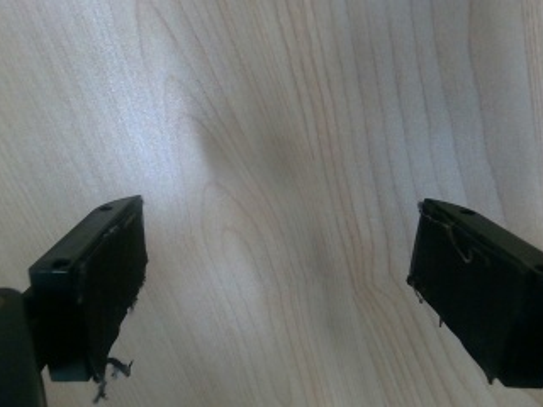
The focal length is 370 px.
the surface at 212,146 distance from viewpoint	5.9 inches
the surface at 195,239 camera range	6.4 inches
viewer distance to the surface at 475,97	5.9 inches
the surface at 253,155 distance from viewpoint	6.0 inches
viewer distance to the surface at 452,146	6.1 inches
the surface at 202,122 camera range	5.7 inches
